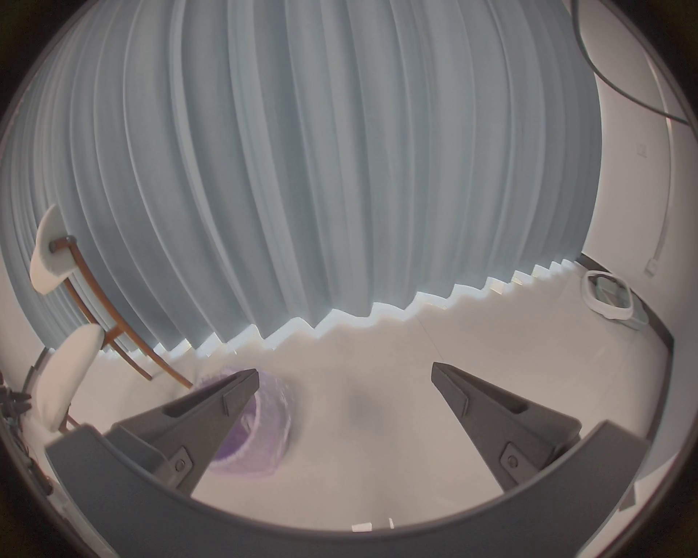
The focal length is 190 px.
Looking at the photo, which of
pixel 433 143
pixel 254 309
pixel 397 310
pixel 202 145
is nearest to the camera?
pixel 202 145

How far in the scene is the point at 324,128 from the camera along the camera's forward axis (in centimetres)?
40.7

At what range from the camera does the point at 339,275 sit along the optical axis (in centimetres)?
68.6

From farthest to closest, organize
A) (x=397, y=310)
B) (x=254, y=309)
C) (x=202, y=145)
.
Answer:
(x=397, y=310)
(x=254, y=309)
(x=202, y=145)

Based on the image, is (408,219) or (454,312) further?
(454,312)

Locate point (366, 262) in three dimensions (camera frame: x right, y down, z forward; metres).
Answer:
(0.061, -0.055, 0.612)

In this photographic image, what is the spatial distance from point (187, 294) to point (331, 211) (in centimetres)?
66.3

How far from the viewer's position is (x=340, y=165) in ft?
1.46

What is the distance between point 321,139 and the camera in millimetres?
430

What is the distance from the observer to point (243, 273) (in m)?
0.58

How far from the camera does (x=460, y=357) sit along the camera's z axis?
0.56 m

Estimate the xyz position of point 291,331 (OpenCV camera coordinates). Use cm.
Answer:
(-24.5, 22.4, 77.1)

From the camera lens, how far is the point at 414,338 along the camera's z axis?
659 mm

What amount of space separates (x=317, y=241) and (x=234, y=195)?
30.0cm

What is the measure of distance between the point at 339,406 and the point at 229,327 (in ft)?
1.79

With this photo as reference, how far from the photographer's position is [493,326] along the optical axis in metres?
0.62

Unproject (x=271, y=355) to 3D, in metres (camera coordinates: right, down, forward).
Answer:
(-0.307, 0.300, 0.680)

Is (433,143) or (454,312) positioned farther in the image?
(454,312)

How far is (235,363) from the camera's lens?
2.138 feet

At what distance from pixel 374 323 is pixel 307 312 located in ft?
0.90

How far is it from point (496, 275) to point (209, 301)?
1.24m

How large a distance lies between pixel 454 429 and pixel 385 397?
224 millimetres

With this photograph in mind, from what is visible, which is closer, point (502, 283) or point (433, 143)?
point (433, 143)
